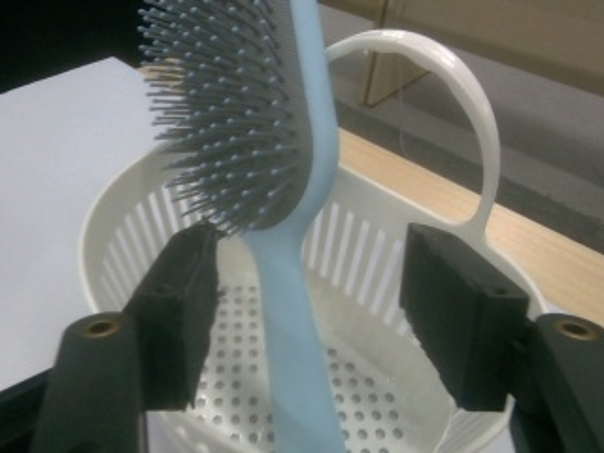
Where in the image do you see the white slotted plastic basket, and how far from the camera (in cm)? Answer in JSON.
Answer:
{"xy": [346, 397], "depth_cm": 20.6}

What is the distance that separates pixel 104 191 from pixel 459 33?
64.98 inches

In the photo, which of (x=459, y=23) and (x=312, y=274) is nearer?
(x=312, y=274)

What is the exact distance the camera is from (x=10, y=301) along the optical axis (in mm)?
230

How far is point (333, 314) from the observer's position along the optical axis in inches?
8.94

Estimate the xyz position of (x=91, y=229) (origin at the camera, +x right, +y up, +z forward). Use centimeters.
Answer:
(-7.6, -0.1, 14.3)

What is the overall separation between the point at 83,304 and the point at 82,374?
0.679ft

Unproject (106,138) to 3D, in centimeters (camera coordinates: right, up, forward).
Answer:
(-17.5, 7.9, 35.4)

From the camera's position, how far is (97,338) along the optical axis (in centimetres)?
6.1

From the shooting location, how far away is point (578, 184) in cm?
152.6

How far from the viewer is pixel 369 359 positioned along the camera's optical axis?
220 millimetres

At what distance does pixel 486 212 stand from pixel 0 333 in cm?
25.0

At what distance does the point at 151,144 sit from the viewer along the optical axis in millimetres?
355

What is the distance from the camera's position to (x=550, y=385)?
62mm

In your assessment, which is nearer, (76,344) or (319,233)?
(76,344)

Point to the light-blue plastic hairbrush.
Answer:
(289,142)

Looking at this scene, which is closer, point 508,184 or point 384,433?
point 384,433

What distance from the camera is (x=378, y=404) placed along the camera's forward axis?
20.5 cm

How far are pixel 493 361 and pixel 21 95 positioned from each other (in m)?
0.476
